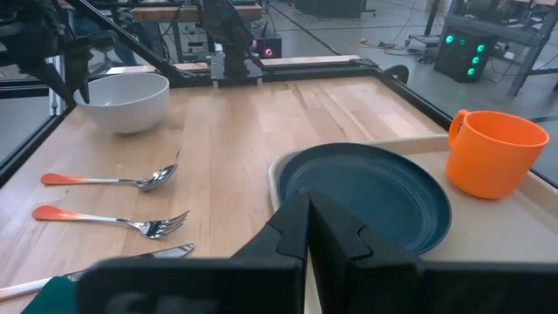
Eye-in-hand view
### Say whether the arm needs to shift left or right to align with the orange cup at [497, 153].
right

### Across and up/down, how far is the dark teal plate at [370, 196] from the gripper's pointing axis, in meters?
right: 0.106 and down: 0.116

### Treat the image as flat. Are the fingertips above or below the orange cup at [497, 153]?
below

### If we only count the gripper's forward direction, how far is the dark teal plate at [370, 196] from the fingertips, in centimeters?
21.9

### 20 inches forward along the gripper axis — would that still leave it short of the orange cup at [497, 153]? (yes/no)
no

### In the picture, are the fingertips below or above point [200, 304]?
above

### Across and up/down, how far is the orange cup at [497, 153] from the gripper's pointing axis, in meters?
right: 0.246 and down: 0.055

